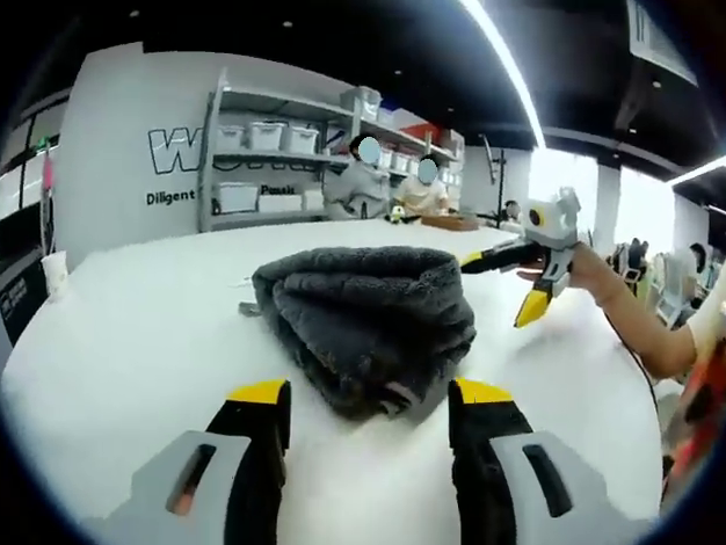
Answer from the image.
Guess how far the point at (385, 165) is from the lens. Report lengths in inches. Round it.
Approx. 117 in
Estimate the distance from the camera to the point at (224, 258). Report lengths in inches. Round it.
Approx. 19 in
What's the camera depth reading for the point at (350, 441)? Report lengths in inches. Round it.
Approx. 5 in
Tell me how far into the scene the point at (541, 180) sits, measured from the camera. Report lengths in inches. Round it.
Approx. 170 in
